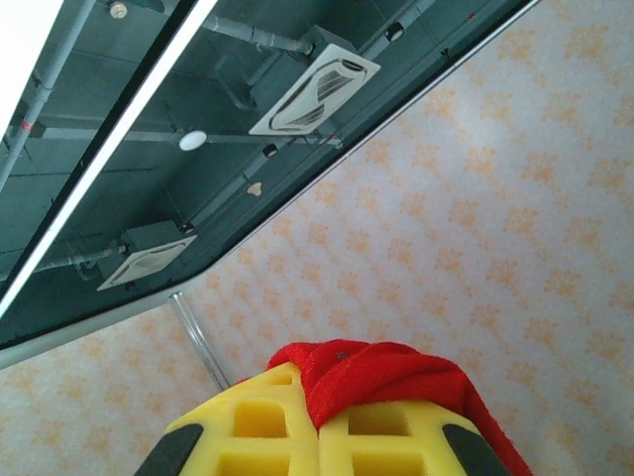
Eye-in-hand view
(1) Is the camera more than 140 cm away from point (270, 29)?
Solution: Yes
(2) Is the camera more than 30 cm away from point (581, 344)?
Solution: Yes
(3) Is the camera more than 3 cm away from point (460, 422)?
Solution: Yes
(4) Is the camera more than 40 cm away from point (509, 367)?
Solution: Yes
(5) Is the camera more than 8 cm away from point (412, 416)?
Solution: No
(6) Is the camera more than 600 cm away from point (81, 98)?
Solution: No
